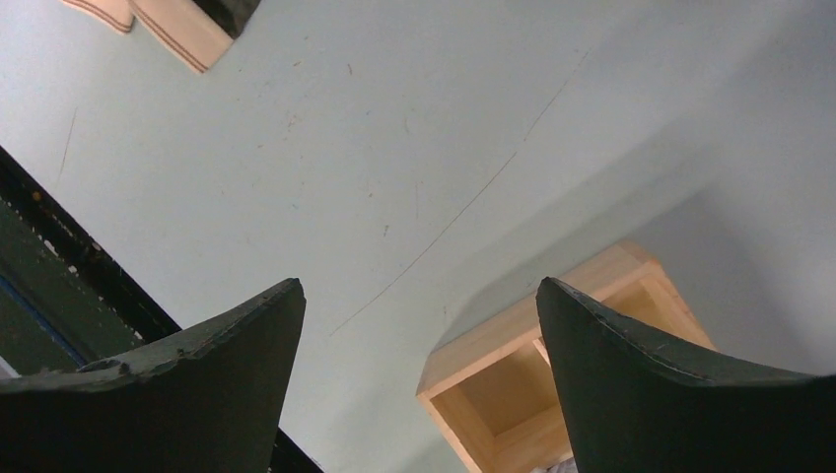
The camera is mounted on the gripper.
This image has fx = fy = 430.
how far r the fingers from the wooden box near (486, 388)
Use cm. 18.7
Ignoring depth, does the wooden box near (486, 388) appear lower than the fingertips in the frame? yes
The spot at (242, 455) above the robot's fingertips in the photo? no
